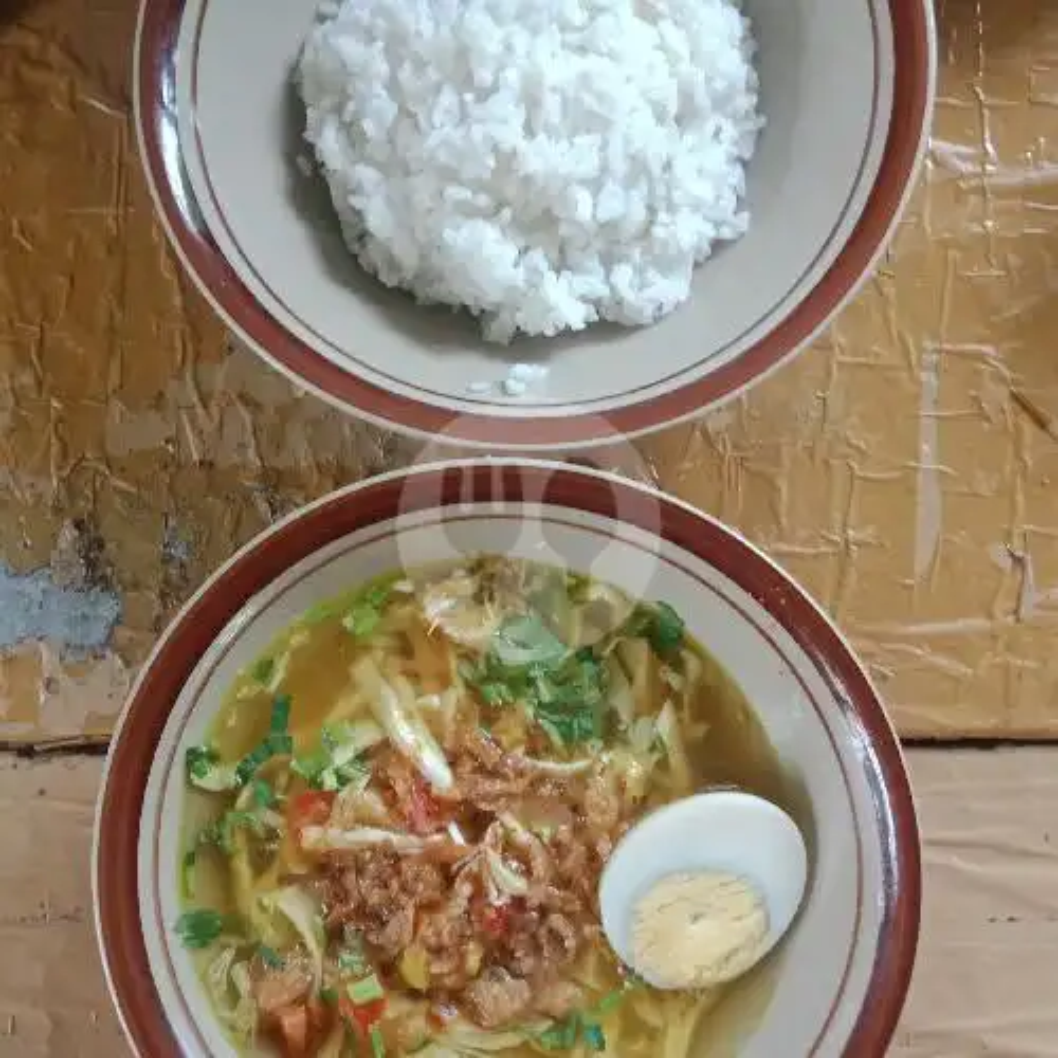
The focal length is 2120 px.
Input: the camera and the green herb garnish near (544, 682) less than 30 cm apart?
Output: No.
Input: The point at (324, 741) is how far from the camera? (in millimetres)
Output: 519 mm.
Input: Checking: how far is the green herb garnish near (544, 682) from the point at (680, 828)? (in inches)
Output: 1.9 in.
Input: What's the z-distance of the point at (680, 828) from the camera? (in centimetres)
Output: 50.5 cm.
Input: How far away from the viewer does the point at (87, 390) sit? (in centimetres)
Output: 55.0 cm.
